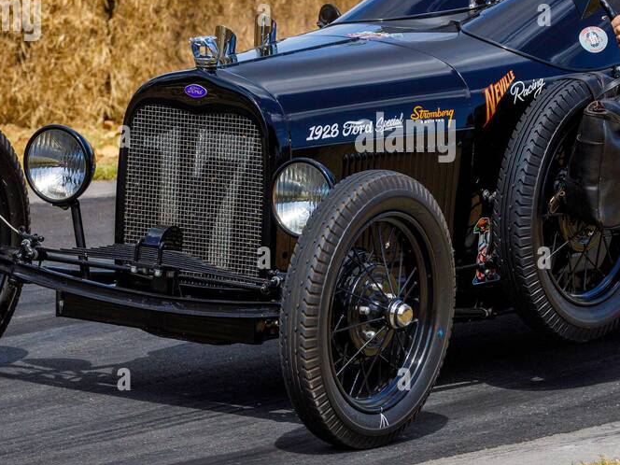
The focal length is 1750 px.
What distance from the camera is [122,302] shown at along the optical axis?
610 cm

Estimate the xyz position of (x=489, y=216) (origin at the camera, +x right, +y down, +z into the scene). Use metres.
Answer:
(0.70, -0.06, 6.79)

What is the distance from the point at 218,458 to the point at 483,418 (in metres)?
1.07

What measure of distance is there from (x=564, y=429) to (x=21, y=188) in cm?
232

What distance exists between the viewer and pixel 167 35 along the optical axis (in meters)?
14.8

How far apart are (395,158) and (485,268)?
2.06 feet

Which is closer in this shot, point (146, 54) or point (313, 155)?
point (313, 155)

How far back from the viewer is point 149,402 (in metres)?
6.71

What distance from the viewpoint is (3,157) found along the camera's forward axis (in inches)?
272

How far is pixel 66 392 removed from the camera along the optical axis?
6867 mm

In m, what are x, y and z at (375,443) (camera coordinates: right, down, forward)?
(0.23, 0.72, 6.00)

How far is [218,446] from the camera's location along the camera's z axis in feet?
20.1

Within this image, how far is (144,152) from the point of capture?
21.3ft

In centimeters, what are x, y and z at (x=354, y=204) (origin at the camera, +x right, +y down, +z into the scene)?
(14, -9, 567)

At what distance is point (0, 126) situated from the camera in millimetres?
14231

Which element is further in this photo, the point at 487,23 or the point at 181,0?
the point at 181,0

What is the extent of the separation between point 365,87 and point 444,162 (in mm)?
452

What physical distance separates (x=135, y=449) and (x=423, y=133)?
155 centimetres

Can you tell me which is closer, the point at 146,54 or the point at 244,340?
the point at 244,340

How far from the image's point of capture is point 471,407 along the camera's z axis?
662 centimetres

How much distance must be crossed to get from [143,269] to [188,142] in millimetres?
506
